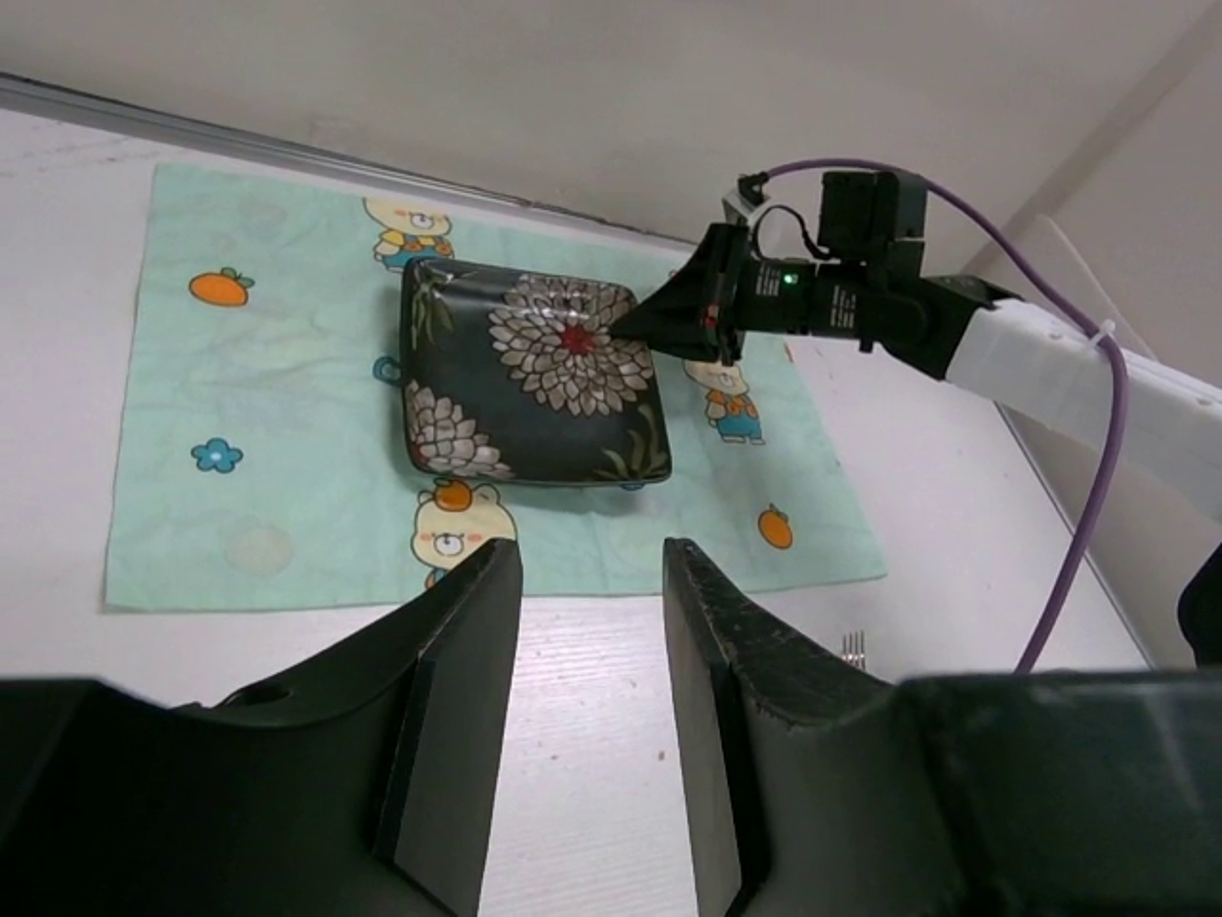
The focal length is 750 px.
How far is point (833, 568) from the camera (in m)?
0.612
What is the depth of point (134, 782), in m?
0.037
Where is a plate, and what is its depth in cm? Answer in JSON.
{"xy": [526, 373], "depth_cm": 56.8}
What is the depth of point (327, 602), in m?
0.424
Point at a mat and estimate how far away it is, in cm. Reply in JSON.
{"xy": [268, 440], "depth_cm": 46.3}
